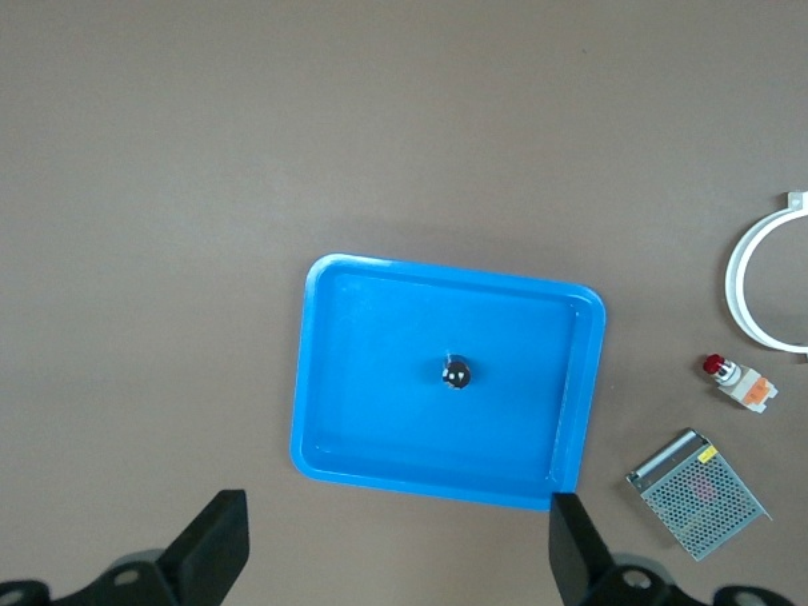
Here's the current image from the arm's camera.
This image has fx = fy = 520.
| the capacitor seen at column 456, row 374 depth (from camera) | 556mm |
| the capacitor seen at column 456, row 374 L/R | right |
